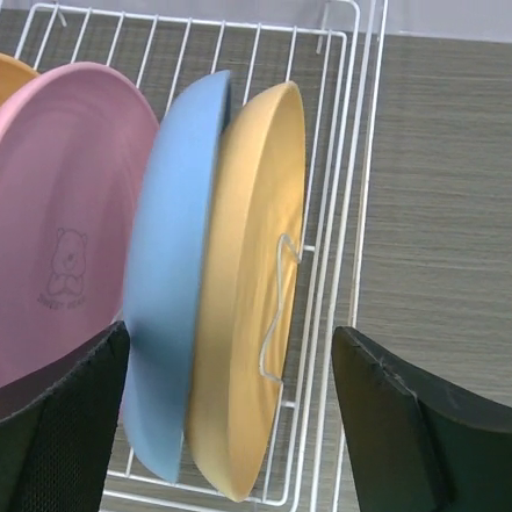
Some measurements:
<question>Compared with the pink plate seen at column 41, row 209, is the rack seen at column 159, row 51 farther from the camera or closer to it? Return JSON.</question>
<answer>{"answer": "farther"}</answer>
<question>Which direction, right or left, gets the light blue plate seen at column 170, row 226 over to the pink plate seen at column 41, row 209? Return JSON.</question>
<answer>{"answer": "left"}</answer>
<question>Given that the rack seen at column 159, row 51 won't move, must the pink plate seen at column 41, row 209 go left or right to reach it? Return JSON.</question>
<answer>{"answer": "right"}</answer>
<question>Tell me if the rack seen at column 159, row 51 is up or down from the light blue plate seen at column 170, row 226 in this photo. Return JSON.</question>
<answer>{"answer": "up"}</answer>
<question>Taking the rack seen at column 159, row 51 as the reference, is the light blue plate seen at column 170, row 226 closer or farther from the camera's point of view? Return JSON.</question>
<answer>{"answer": "closer"}</answer>
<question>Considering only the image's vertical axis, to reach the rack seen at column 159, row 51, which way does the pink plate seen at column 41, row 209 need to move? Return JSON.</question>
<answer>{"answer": "up"}</answer>
